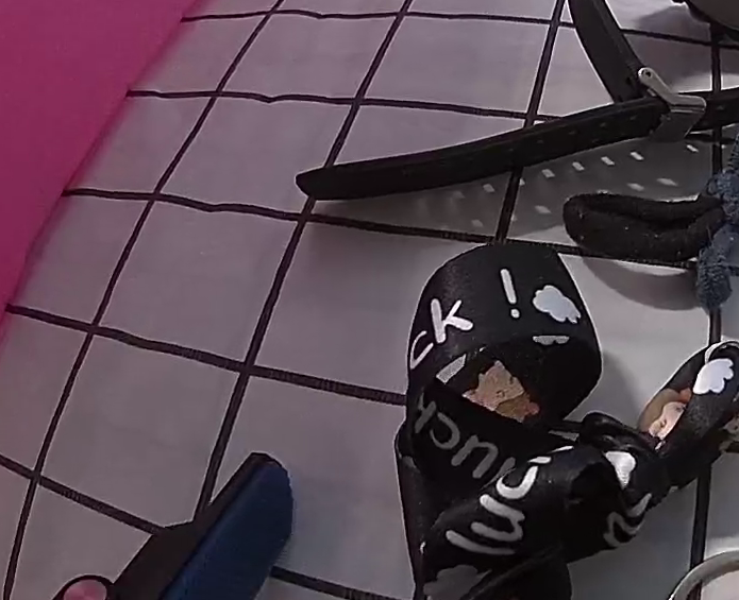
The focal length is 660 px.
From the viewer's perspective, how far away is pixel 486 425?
3.81 inches

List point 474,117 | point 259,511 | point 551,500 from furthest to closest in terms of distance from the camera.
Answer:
point 474,117 > point 259,511 > point 551,500

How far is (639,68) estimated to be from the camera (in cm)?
12.7

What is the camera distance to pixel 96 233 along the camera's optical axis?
0.568ft

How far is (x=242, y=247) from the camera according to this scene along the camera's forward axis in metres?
0.157

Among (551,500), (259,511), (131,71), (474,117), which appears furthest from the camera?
(131,71)

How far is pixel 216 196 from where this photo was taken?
0.168 m

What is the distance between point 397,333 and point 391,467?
1.11 inches

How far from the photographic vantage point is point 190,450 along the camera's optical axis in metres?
0.134

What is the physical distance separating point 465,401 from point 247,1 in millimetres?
179

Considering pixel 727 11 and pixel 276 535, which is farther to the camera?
pixel 727 11

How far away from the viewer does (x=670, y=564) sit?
9.9cm

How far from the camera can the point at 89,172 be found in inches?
7.36

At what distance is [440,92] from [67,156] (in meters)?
0.111

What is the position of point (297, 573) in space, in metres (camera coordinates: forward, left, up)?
(0.116, 0.016, -0.051)

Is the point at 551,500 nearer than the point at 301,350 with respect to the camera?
Yes

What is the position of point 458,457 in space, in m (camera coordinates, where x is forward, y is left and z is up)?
(0.100, -0.013, -0.025)

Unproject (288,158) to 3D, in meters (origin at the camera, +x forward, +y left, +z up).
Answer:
(0.168, 0.022, 0.036)

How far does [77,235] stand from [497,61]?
0.422ft

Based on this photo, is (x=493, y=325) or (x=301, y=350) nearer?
(x=493, y=325)

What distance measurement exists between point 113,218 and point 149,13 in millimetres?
71

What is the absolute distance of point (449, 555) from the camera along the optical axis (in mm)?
90

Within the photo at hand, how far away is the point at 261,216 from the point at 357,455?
0.066m
